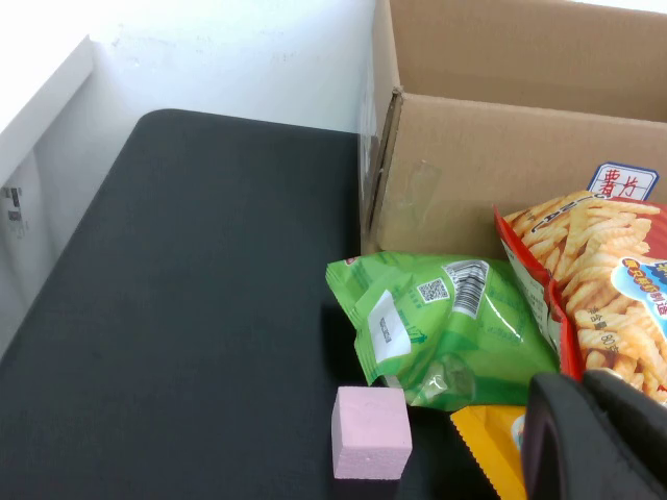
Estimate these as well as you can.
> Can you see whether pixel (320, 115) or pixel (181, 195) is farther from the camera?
pixel (320, 115)
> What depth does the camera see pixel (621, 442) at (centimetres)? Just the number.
8.6
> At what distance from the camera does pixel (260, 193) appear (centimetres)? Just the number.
48.5
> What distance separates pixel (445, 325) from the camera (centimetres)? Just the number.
31.3
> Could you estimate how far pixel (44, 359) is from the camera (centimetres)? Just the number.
33.8
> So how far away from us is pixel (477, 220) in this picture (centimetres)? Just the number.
37.9
